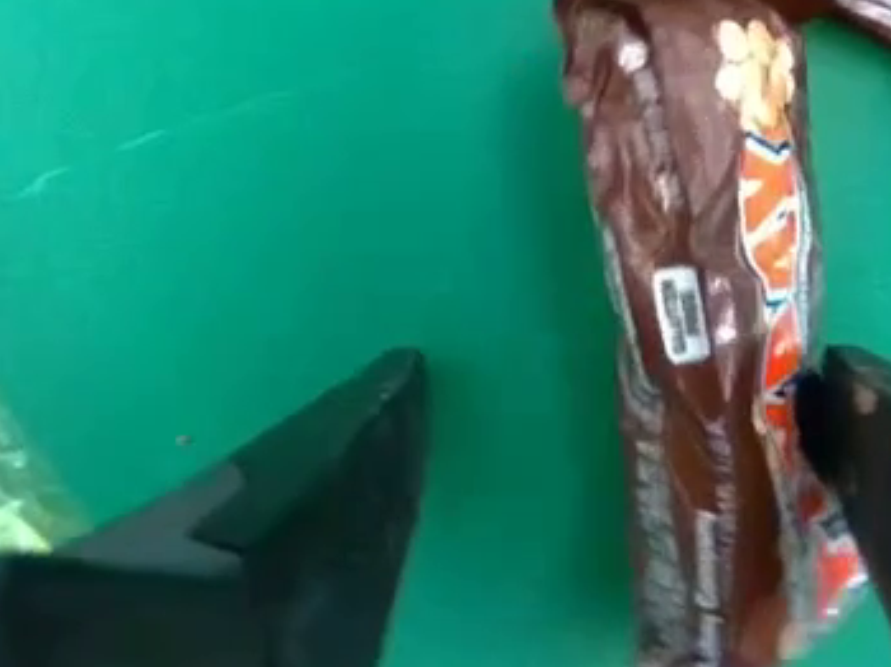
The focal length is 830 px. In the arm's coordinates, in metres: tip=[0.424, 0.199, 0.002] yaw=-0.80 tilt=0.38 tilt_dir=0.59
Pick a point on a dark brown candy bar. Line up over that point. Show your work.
Dark brown candy bar: pixel (680, 47)
Where the gripper would land: (617, 398)
Gap right in the image ≈ 0.002 m
Gap up in the image ≈ 0.040 m
Image right, in the arm's axes = (cos(yaw), sin(yaw)) = (cos(-0.80), sin(-0.80)) = (0.697, -0.717)
Image up, in the arm's axes = (-sin(yaw), cos(yaw)) = (0.717, 0.697)
Move = gap right × image right + gap up × image up = 0.002 × (0.697, -0.717) + 0.040 × (0.717, 0.697) = (0.030, 0.026) m
New position = tip + move = (0.424, 0.199) + (0.030, 0.026) = (0.454, 0.225) m
Length of the move = √(0.030² + 0.026²) = 0.040 m
Lined up before moving (within 0.02 m)? 0.040 ≥ 0.02, so no
